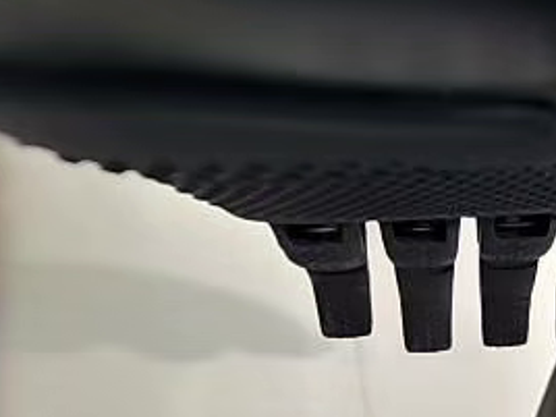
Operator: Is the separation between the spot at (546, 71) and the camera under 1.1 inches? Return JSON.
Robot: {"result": false}
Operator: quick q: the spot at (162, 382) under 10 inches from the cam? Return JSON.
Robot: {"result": false}
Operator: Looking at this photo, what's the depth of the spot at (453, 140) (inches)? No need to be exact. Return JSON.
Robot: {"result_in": 3}
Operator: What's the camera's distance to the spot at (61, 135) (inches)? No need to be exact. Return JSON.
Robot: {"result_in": 3}
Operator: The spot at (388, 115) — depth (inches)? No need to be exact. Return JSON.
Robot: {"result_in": 3}
